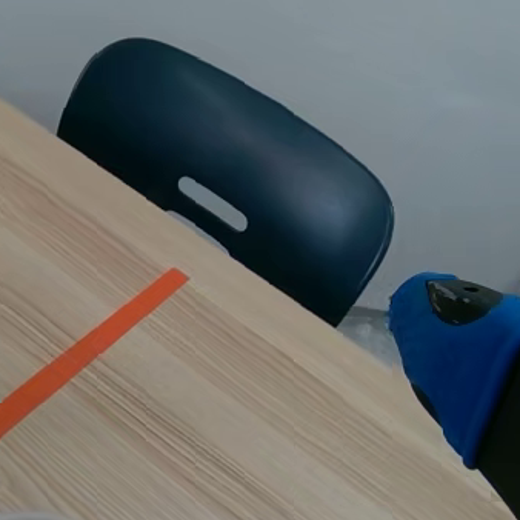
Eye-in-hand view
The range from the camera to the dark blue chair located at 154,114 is 757 millimetres.
